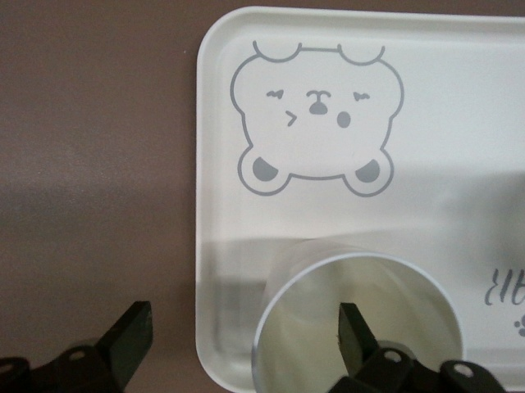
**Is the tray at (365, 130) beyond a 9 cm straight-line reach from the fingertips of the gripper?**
Yes.

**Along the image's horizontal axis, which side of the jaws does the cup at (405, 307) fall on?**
right

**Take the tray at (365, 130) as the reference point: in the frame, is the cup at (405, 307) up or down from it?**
down

